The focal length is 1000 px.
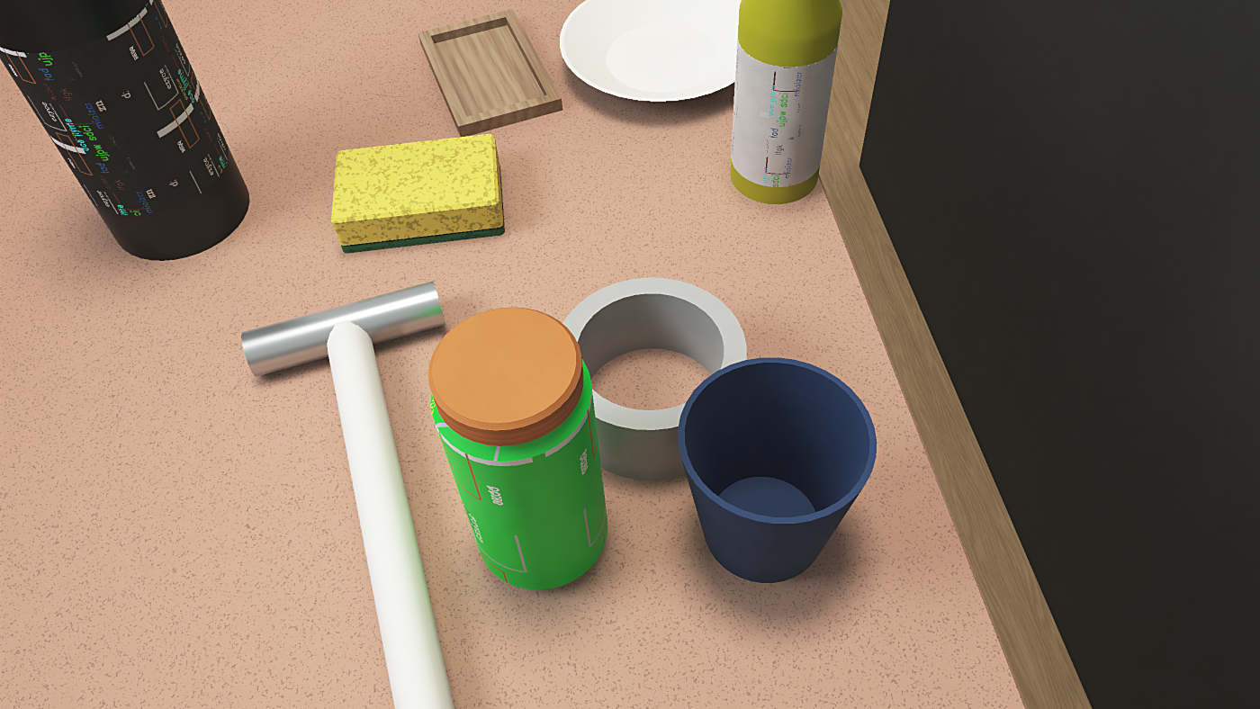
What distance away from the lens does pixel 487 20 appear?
2.496ft

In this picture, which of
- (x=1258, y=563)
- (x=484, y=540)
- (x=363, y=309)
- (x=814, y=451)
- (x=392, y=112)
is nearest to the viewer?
(x=484, y=540)

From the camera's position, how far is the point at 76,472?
53.8 centimetres

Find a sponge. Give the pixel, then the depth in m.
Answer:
[418,193], 0.618 m

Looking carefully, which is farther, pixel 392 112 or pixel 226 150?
pixel 392 112

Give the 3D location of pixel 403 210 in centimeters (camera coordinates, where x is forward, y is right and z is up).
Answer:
(60.9, -13.8, 8.8)

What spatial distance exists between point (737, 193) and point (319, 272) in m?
0.270

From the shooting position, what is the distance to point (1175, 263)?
86.1 cm

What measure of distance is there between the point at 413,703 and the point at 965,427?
1.085 m

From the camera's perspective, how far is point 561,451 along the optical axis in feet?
1.296

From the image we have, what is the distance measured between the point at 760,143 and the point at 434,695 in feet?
1.199

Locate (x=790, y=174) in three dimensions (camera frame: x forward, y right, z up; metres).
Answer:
(0.622, 0.100, 0.112)

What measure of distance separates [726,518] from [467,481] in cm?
11.0

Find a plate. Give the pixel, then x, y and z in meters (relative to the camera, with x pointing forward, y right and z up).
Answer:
(652, 47), at (0.742, 0.017, 0.228)

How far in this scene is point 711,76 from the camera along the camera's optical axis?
717mm

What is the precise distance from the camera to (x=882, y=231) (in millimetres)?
1593

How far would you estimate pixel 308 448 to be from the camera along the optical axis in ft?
1.777

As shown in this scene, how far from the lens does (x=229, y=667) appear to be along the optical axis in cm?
46.8
